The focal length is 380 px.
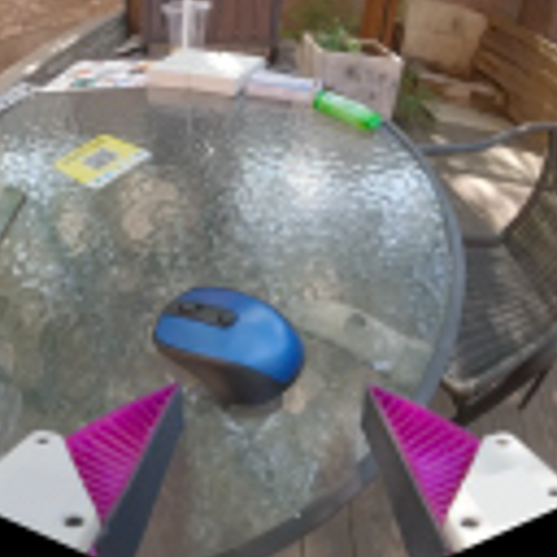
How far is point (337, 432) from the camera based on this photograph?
8.18 inches

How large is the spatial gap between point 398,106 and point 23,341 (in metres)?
2.54

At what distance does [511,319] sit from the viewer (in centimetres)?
72.2

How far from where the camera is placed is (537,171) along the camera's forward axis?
81.53 inches

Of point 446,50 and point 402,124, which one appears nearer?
point 402,124

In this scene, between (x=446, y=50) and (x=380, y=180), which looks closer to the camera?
(x=380, y=180)

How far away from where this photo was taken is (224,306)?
22.2 cm

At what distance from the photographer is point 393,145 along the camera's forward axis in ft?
1.44

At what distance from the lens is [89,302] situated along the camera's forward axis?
0.815 feet

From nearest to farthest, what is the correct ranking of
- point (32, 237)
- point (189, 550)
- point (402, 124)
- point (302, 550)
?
point (189, 550), point (32, 237), point (302, 550), point (402, 124)

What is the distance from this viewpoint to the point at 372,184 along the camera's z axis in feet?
1.23

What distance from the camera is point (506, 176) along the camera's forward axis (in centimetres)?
194.5

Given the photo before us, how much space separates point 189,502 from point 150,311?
0.13m

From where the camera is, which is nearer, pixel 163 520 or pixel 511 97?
pixel 163 520

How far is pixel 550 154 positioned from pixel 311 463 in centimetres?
92.7

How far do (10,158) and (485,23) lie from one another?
3.83 meters

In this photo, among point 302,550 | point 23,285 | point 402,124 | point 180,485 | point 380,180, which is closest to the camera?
point 180,485

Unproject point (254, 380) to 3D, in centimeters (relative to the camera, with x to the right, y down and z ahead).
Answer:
(-1.3, 5.5, 20.0)

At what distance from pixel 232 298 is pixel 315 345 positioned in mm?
64

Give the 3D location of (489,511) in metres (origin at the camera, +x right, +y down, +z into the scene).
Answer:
(0.051, 0.057, 0.067)

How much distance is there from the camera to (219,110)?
458 mm

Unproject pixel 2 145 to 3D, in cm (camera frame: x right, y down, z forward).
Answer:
(-36.4, -16.8, 37.9)

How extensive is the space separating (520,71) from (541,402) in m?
2.68
